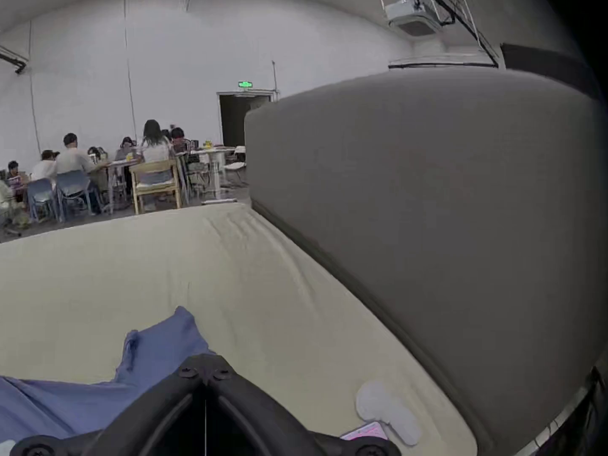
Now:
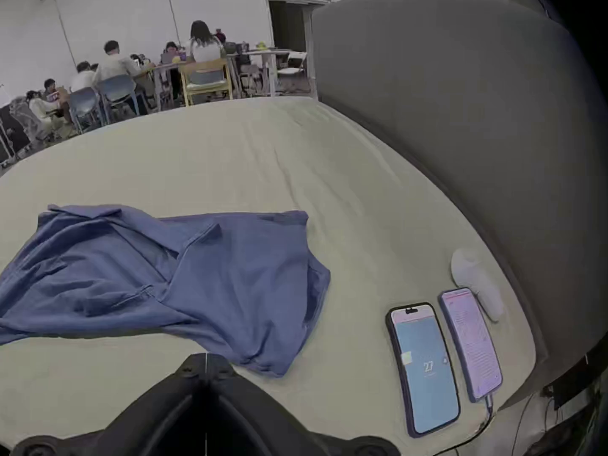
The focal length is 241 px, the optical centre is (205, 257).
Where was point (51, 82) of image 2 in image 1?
[14, 165]
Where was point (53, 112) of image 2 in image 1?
[12, 197]
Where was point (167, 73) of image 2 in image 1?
[121, 169]
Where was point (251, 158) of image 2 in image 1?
[166, 296]
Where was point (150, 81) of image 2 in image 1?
[105, 176]
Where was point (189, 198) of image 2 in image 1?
[100, 346]
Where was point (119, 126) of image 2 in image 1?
[61, 235]
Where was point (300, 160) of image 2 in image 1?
[213, 296]
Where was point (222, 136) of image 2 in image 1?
[146, 263]
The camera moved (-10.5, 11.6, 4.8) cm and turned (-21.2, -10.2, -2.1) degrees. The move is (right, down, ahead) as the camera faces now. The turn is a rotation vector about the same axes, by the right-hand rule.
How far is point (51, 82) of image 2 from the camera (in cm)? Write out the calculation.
Match in image 1: (14, 165)
Lens distortion: too large to triangulate
Depth ≈ 329.6 cm
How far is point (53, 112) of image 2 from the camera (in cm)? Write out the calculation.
Match in image 1: (12, 197)
Lens distortion: too large to triangulate
Depth ≈ 298.1 cm
